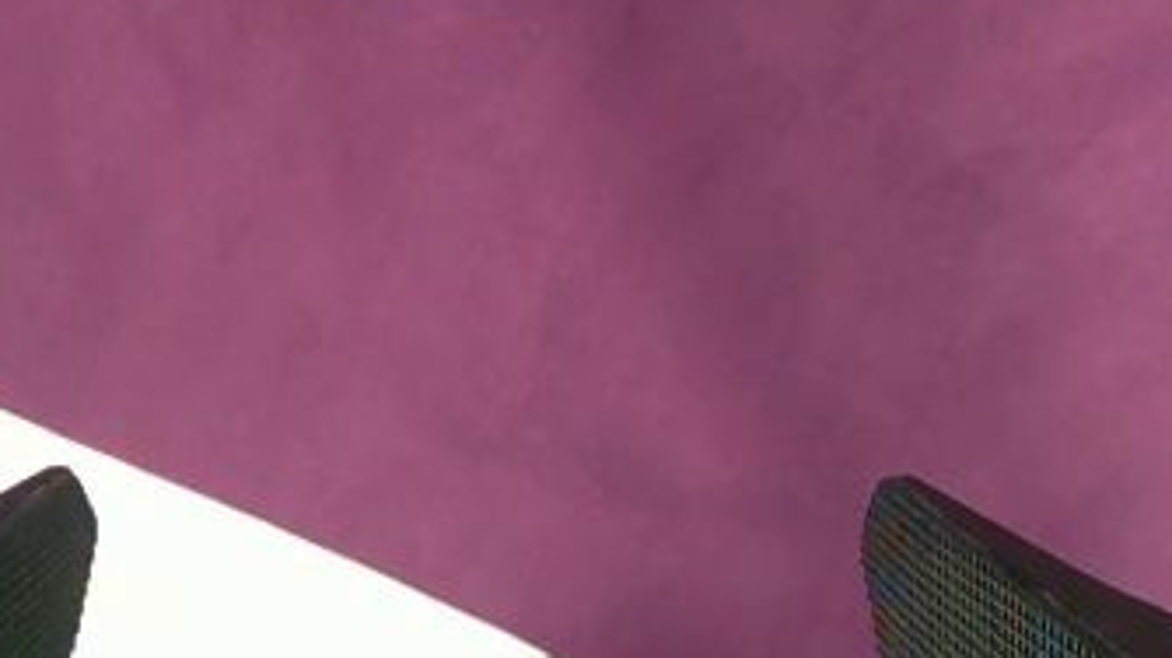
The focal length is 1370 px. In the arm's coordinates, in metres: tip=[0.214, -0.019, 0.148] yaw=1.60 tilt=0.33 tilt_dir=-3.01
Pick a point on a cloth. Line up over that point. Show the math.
Cloth: pixel (537, 19)
Going straight down, the gripper lands at: (507, 49)
Error right in the image ≈ 0.005 m
Error up in the image ≈ 0.006 m
Image right, in the arm's axes = (cos(yaw), sin(yaw)) = (cos(1.60), sin(1.60)) = (-0.029, 1.000)
Image up, in the arm's axes = (-sin(yaw), cos(yaw)) = (-1.000, -0.029)
Move = error right × image right + error up × image up = 0.005 × (-0.029, 1.000) + 0.006 × (-1.000, -0.029) = (-0.006, 0.005) m
New position = tip + move = (0.214, -0.019) + (-0.006, 0.005) = (0.208, -0.014) m
Distance to move = √((-0.006)² + 0.005²) = 0.008 m
Lined up already (within 0.02 m)? 0.008 < 0.02, so yes
